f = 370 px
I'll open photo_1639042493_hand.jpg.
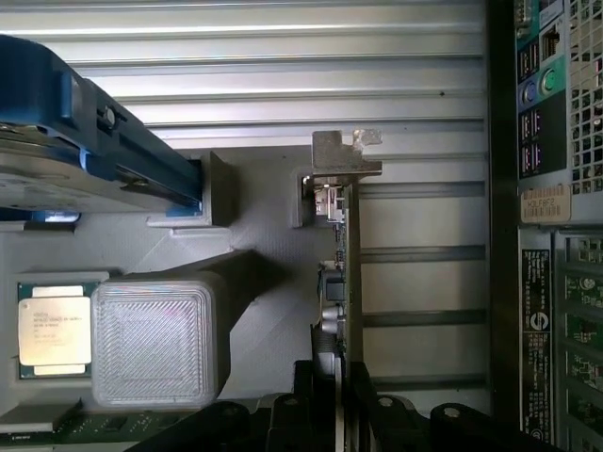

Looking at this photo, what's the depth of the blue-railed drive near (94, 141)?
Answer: about 8.9 cm
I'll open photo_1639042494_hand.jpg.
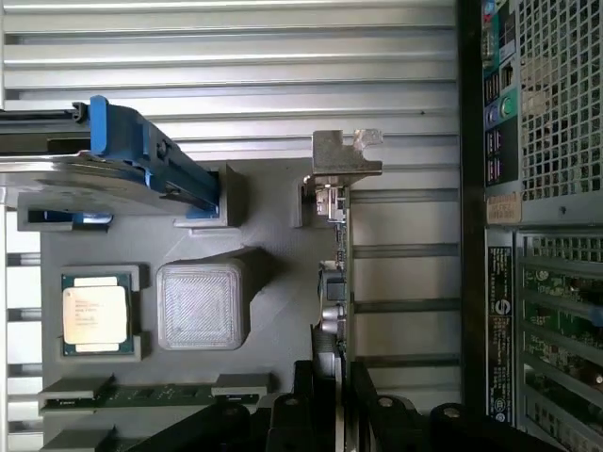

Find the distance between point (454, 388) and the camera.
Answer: about 26.4 cm
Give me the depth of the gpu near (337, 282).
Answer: about 14.8 cm
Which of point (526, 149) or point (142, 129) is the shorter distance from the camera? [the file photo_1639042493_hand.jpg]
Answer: point (142, 129)
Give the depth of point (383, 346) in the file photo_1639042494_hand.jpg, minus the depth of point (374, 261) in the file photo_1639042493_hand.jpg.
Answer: 3.7 cm
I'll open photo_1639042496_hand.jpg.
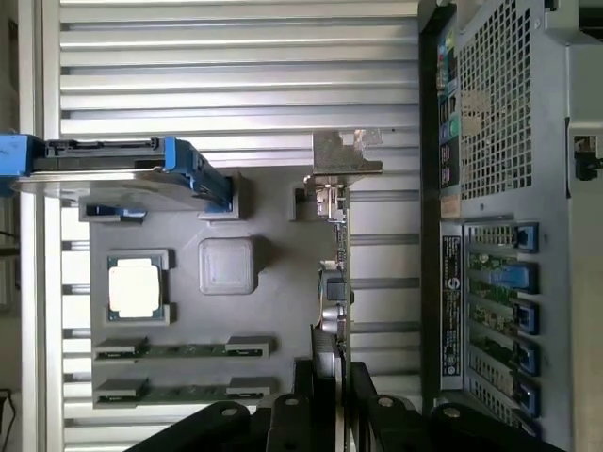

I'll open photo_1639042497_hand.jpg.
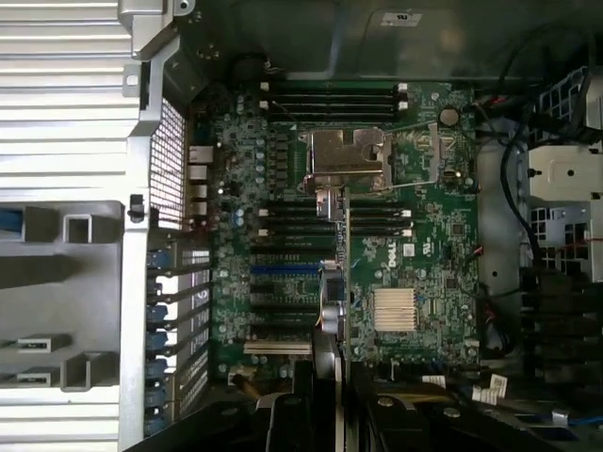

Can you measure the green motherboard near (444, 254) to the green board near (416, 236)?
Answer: about 3.4 cm
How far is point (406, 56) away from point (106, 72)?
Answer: about 34.2 cm
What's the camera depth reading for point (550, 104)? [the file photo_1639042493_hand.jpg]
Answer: about 18.1 cm
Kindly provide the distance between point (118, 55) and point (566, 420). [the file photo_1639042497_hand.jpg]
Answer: about 59.0 cm
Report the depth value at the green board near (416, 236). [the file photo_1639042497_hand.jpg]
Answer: about 39.8 cm
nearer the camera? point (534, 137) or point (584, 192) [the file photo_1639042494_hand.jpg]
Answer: point (584, 192)
